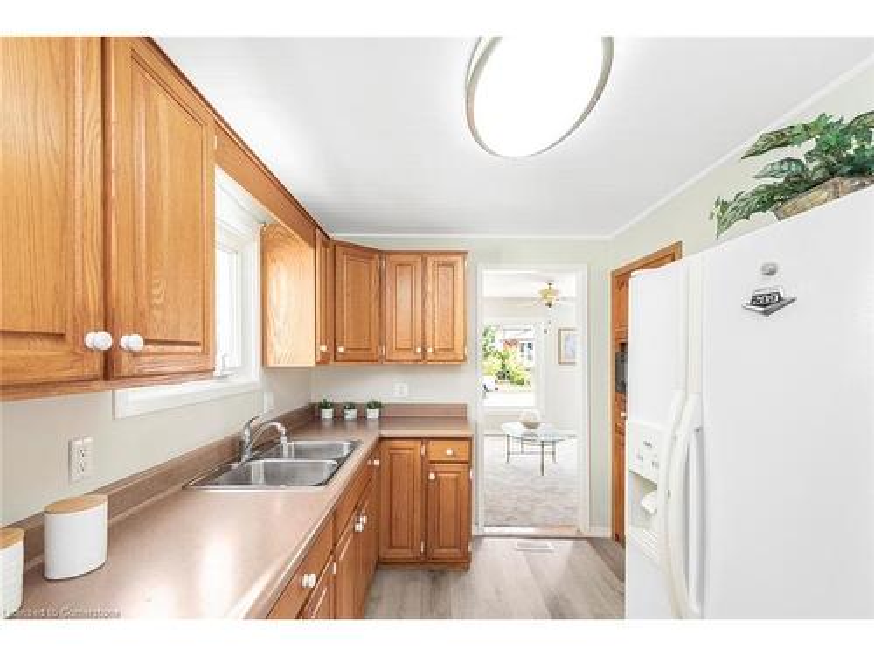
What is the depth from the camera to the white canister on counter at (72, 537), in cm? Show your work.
Edge pixels: (76, 496), (76, 577)
True size across the line of sight ≈ 17.8 cm
Apparent size = 577 - 496 = 81 px
Focal length ≈ 390 px
Depth = focal length × true size / apparent size = 390 × 17.8 / 81 = 85.7 cm
